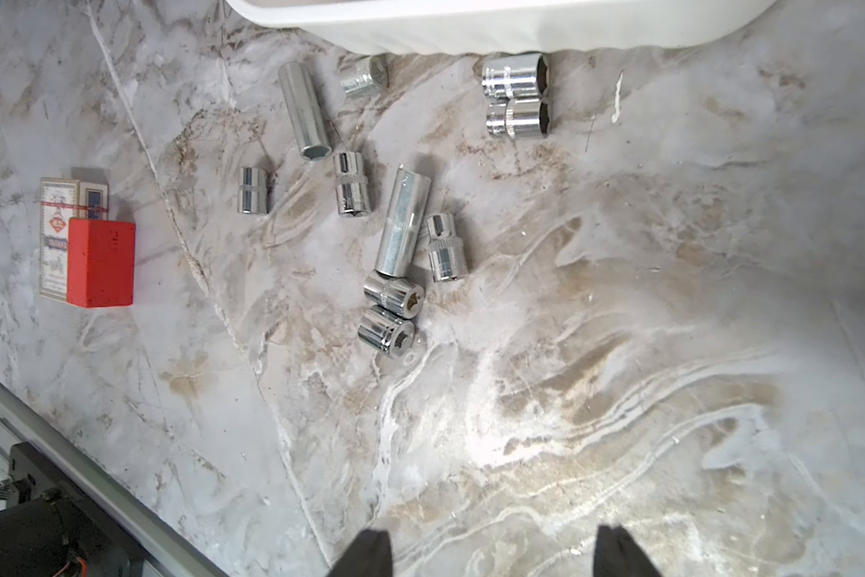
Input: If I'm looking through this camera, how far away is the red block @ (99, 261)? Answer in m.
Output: The range from the camera to the red block @ (99, 261) is 0.331m.
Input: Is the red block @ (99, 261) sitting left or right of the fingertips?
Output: The lateral correction needed for the red block @ (99, 261) is to the left.
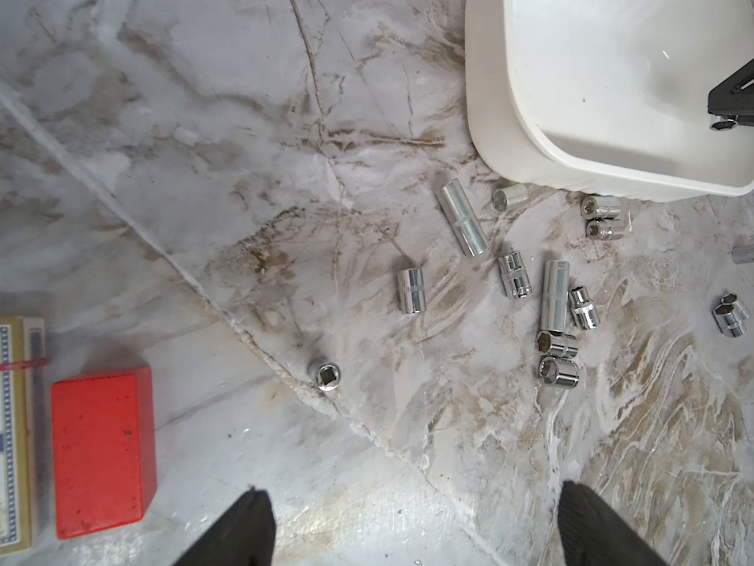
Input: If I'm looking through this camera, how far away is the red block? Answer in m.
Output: The range from the camera to the red block is 0.157m.
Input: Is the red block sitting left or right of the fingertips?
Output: The lateral correction needed for the red block is to the left.
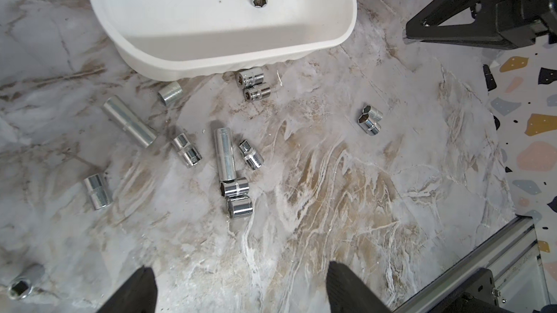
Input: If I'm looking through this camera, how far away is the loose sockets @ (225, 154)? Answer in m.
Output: The range from the camera to the loose sockets @ (225, 154) is 0.233m.
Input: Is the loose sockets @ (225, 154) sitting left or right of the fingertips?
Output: The lateral correction needed for the loose sockets @ (225, 154) is to the left.
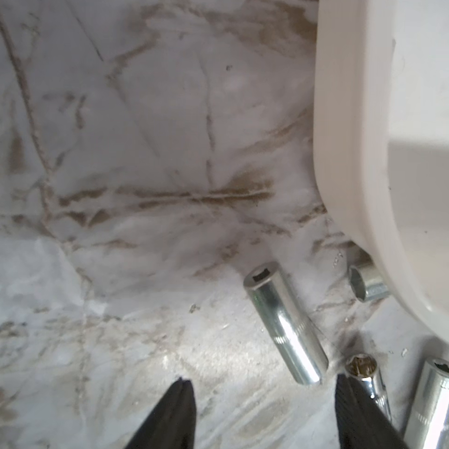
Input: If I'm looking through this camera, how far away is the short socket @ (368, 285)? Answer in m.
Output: The range from the camera to the short socket @ (368, 285) is 0.127m.
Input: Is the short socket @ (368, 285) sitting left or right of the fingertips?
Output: The lateral correction needed for the short socket @ (368, 285) is to the right.
